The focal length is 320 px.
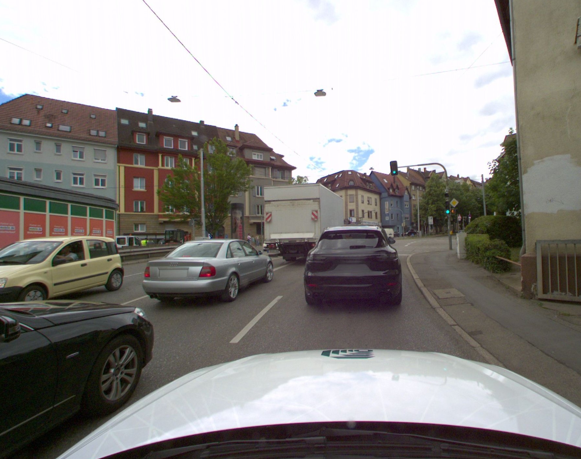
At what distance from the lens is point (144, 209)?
160ft

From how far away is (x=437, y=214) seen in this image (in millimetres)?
59079

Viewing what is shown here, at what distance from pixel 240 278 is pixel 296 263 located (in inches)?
276

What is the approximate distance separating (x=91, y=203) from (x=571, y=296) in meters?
21.1

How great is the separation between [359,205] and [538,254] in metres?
64.2

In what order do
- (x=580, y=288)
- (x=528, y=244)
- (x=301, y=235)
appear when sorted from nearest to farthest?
(x=580, y=288) → (x=528, y=244) → (x=301, y=235)

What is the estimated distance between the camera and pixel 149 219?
160 ft

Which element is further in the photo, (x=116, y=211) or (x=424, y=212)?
(x=424, y=212)

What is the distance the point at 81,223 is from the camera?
18.4 metres

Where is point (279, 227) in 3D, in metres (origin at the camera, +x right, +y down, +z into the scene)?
(-0.35, -0.10, 14.04)

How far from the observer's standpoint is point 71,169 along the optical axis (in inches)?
1784

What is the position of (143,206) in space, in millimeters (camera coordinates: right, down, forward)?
(-20039, -3164, 48914)

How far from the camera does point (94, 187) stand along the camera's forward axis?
46396mm

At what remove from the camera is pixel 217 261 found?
6934 millimetres

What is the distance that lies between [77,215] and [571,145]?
20.6 metres

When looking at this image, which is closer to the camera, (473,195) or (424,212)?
(424,212)

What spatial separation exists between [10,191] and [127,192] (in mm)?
34912

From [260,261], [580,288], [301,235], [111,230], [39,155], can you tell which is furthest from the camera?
[39,155]

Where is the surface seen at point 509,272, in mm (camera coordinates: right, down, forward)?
(5752, 1114, 7428)

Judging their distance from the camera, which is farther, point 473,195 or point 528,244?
point 473,195

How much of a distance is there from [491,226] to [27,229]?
68.3 ft

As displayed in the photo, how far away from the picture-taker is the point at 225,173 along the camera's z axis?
29386 mm

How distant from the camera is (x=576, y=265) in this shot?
4947 millimetres
